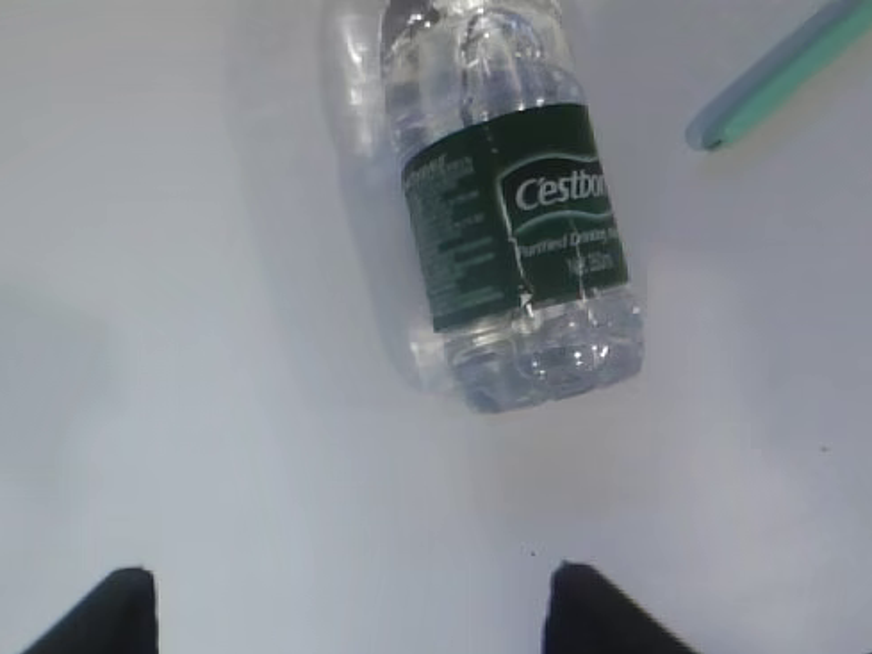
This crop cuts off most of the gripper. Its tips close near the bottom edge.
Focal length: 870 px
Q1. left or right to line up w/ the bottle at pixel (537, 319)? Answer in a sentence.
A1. In the photo, the bottle at pixel (537, 319) is found to the right of the gripper.

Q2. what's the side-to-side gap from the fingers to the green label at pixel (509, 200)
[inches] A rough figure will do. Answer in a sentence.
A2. The lateral shift required before the jaws line up with the green label at pixel (509, 200) is 2in right.

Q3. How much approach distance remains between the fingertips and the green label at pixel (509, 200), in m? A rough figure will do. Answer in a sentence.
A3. The approach depth from the fingertips to the green label at pixel (509, 200) is about 0.15m.

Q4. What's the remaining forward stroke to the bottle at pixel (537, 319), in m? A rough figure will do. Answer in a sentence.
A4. Along the gripper's pointing direction, the bottle at pixel (537, 319) lies ahead of the fingertips by 0.14m.

